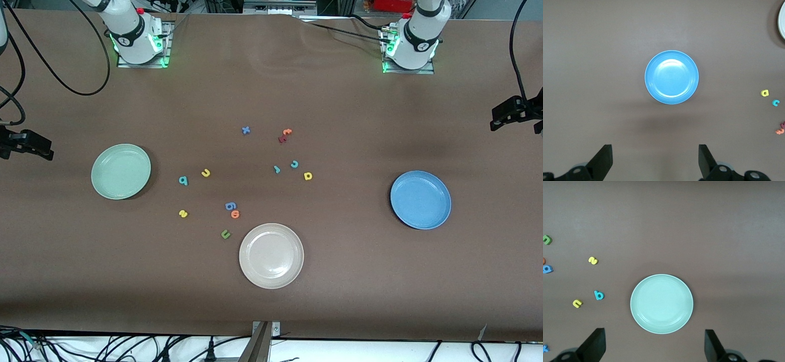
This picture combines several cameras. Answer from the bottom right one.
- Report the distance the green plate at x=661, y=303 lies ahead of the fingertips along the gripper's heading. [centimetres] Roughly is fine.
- 38 cm
